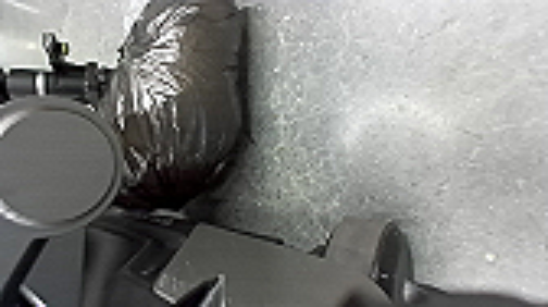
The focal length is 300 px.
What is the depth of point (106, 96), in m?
0.430
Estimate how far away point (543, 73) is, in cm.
29.2
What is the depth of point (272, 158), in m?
0.489
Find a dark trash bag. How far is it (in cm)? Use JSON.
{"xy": [171, 106], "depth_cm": 40.8}
